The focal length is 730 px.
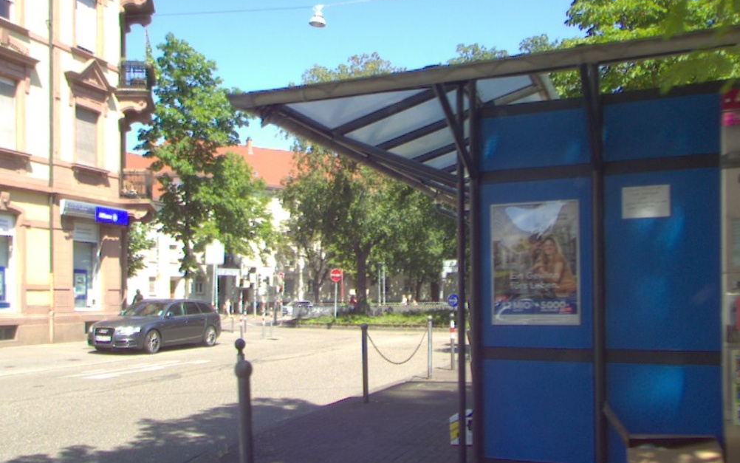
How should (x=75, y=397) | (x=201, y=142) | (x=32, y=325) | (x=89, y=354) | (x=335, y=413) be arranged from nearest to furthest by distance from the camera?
(x=335, y=413)
(x=75, y=397)
(x=89, y=354)
(x=32, y=325)
(x=201, y=142)

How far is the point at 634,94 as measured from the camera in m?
5.29

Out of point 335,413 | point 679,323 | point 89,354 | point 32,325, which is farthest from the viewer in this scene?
point 32,325

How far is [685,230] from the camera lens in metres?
5.15

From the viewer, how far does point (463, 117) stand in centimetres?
569

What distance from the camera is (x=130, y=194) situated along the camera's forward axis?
980 inches

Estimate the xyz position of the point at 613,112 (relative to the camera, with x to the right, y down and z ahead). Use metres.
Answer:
(1.69, -0.79, 5.34)

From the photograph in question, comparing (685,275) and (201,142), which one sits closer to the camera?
(685,275)

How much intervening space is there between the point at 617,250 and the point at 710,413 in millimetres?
1202

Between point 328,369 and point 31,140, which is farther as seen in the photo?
point 31,140

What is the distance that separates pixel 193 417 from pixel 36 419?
6.12 feet

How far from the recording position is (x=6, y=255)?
2090 centimetres

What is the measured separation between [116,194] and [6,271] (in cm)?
494

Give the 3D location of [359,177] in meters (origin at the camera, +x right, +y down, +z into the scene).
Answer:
(-0.56, -2.28, 32.84)

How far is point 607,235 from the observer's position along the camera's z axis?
5.28m

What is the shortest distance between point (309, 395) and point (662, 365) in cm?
670

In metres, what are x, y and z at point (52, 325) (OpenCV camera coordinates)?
(-9.72, 2.73, 21.29)

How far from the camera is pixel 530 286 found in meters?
5.42

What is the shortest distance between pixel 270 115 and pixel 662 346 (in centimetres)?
309

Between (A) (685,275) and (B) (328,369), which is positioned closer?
(A) (685,275)

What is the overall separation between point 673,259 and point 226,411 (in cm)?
611

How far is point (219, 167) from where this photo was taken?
29116mm

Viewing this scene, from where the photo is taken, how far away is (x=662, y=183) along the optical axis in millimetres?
5204
